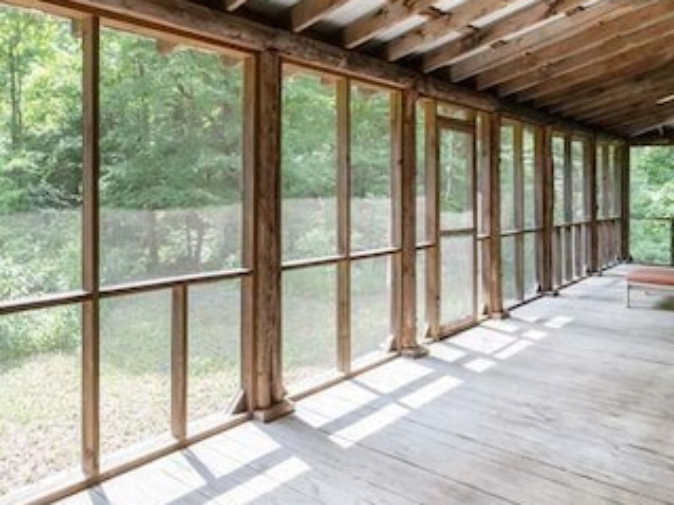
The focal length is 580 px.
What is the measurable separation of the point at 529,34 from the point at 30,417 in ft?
18.6

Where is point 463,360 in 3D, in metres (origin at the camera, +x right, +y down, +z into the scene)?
(1.10, 0.99, 5.88)

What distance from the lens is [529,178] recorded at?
9.16 metres

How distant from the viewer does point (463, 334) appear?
685cm

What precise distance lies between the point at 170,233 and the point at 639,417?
3.50 metres

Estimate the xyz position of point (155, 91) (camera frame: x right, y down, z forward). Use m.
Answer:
(-1.32, -1.17, 3.94)

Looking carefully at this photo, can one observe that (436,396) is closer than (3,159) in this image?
No

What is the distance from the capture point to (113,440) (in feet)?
11.0

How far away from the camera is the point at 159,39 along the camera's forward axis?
3.34 metres

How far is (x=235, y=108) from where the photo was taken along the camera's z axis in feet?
13.3

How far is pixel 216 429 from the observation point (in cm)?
377

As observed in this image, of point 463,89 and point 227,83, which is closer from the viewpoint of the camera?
point 227,83

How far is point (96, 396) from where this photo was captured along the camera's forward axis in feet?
9.80

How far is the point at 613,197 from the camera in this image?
521 inches

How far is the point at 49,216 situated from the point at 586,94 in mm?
8191

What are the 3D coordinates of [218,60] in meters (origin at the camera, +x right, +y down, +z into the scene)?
(-0.85, -1.37, 3.93)

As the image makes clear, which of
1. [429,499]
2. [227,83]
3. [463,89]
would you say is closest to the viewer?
[429,499]

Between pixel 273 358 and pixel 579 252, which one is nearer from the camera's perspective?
pixel 273 358

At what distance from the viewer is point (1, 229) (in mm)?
2690

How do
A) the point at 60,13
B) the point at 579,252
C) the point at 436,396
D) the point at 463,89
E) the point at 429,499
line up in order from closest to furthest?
the point at 60,13 < the point at 429,499 < the point at 436,396 < the point at 463,89 < the point at 579,252

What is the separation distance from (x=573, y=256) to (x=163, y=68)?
8935 millimetres

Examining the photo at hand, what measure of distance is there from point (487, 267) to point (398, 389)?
3159 mm

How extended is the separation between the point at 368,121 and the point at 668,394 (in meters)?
3.22
